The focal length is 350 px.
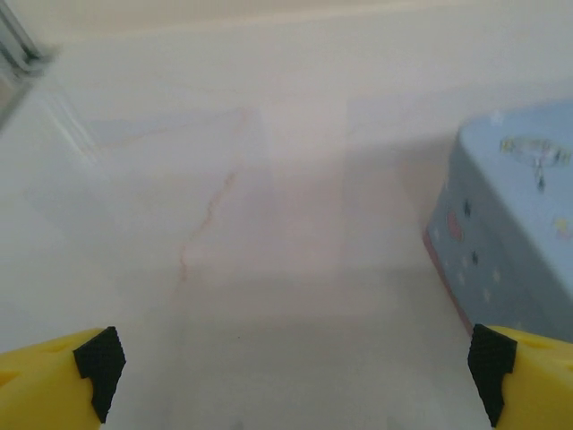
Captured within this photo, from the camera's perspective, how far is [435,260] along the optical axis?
184 mm

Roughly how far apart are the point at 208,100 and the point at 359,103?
0.412 feet

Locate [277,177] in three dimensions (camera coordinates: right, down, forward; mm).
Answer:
(-6, -24, 234)

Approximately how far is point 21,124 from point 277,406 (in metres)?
0.32

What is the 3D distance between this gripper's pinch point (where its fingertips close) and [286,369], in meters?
0.08

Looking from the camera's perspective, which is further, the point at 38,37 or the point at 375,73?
the point at 38,37

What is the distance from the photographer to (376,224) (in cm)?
20.4

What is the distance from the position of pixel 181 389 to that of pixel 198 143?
16.9 cm

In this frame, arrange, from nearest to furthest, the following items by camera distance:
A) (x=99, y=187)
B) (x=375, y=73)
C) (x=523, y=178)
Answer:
(x=523, y=178)
(x=99, y=187)
(x=375, y=73)

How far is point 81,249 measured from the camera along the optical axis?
0.702 feet

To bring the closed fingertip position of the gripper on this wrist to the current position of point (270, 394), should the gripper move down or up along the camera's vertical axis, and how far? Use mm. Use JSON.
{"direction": "down", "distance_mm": 45}

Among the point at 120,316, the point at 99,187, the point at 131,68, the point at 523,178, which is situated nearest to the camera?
the point at 523,178

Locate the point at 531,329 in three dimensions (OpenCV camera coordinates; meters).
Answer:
(0.083, 0.039, 0.118)

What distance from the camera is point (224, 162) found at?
0.25 m

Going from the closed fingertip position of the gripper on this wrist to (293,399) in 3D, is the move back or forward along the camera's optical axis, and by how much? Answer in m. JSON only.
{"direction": "forward", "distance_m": 0.060}

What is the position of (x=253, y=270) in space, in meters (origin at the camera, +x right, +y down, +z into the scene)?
(-0.018, 0.031, 0.193)

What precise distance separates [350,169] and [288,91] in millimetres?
103

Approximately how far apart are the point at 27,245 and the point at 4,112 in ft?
0.60

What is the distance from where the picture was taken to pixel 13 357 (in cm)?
7.5

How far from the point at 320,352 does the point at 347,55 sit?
0.860ft

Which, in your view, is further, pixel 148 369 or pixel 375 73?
pixel 375 73

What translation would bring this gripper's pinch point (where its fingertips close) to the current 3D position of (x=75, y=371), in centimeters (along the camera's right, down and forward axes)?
(-4.8, 0.0, -1.7)

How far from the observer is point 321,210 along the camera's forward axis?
0.21 metres

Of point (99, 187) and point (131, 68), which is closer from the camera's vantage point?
point (99, 187)

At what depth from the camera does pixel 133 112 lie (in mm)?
297

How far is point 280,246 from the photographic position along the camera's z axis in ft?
0.66

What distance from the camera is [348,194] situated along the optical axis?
0.22m
